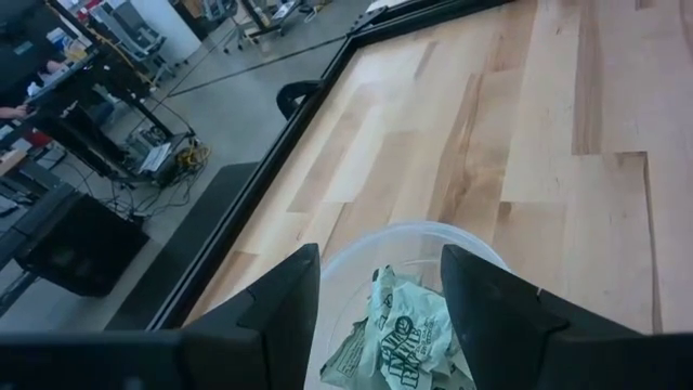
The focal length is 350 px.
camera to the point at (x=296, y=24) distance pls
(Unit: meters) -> Looks like 3.959 m.
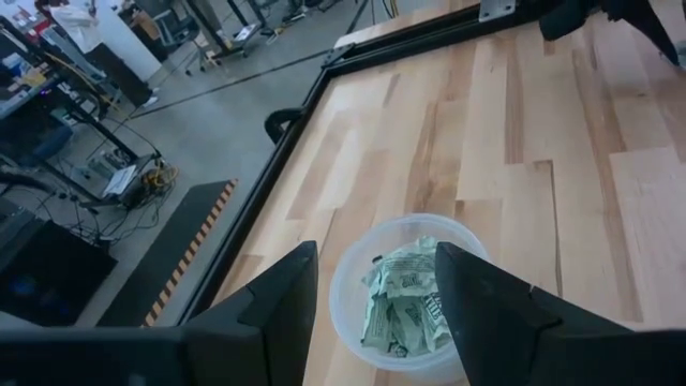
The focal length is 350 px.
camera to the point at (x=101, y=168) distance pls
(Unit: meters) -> Looks like 3.102 m.
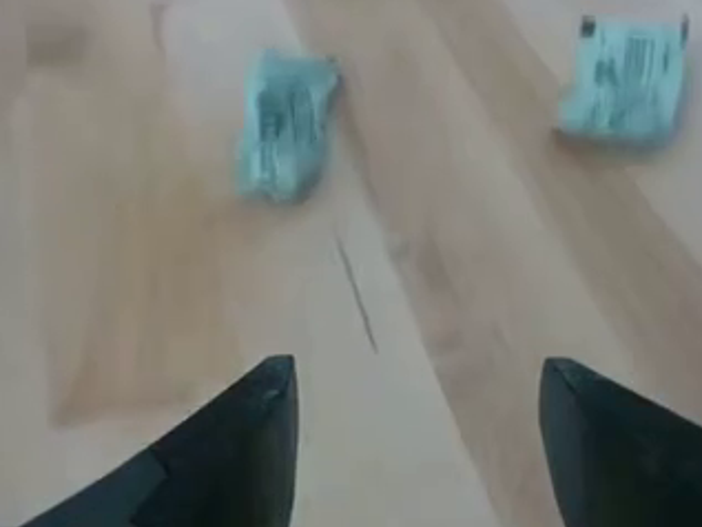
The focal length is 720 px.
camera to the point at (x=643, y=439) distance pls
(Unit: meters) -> Looks like 0.077 m.
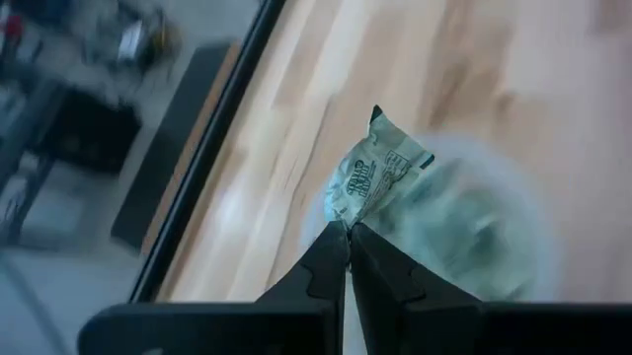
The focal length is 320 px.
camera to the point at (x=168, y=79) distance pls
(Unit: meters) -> Looks like 2.416 m.
